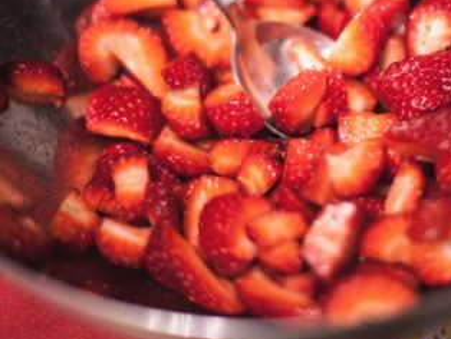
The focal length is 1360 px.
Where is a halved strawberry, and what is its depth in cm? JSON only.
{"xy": [187, 272], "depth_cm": 43.4}
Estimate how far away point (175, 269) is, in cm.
43.6
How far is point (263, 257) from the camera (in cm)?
44.2
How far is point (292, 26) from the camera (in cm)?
52.1
